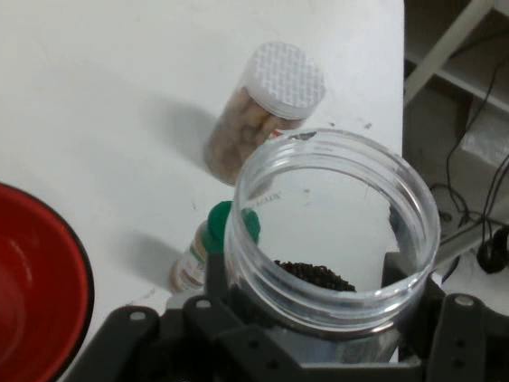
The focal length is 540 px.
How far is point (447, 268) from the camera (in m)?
1.311
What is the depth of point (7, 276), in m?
0.383
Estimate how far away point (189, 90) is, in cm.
54.2
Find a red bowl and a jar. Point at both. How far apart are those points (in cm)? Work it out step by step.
Red bowl: at (12, 280), depth ≈ 38.3 cm
Jar: at (278, 92), depth ≈ 40.9 cm
Difference across the image ≈ 23.3 cm
Depth difference = 40.9 - 38.3 = 2.6 cm
Straight-line distance = √(difference across the image² + depth difference²) = √(23.3² + 2.6²) = 23.4 cm
